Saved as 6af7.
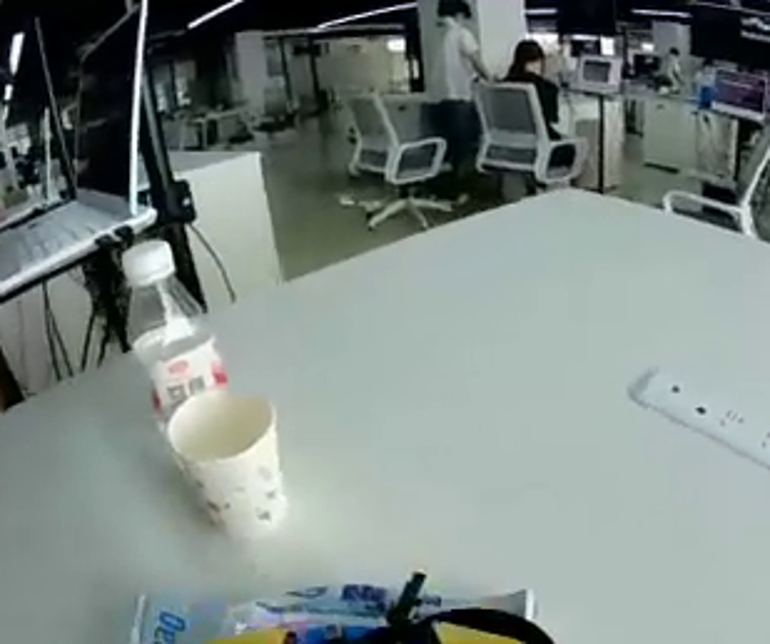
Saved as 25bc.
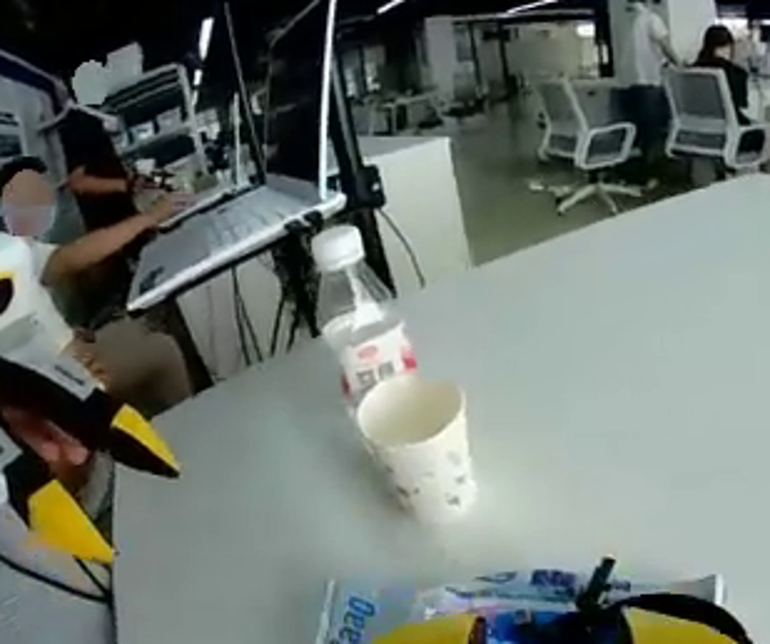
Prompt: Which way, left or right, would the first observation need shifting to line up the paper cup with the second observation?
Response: right

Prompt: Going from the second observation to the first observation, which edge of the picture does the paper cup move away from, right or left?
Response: right

